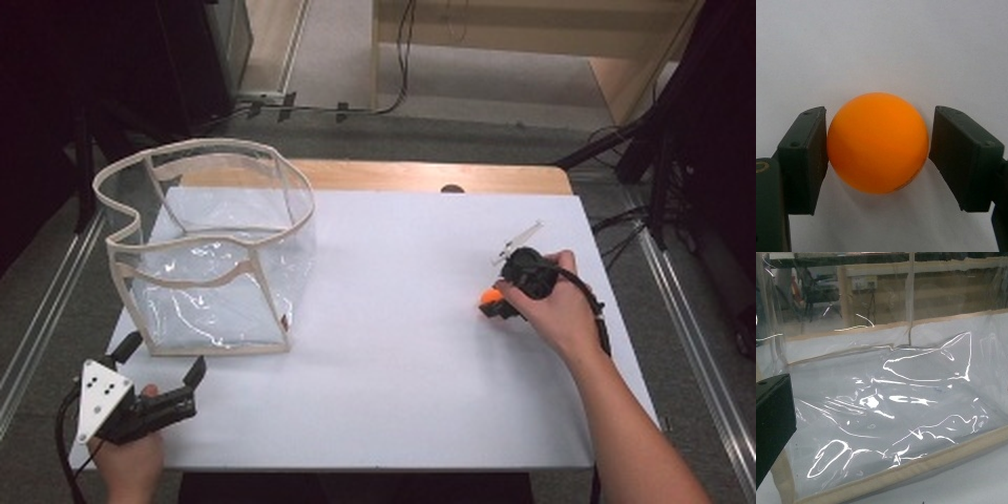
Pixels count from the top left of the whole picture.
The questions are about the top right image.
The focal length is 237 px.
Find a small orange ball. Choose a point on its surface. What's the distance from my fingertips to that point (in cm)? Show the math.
Where the fingertips would meet: pixel (882, 144), depth ≈ 11.2 cm
Small orange ball: pixel (878, 142), depth ≈ 8.7 cm
Ahead = object depth - fingertip depth = 8.7 - 11.2 = -2.5 cm
Right of the fingertips ≈ -0.3 cm
Down from the fingertips ≈ -0.2 cm
Total distance = √(ahead² + right² + down²) = √((-2.5)² + (-0.3)² + (-0.2)²) = 2.5 cm
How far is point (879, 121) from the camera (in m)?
0.09
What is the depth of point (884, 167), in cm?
8.7
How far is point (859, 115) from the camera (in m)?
0.09
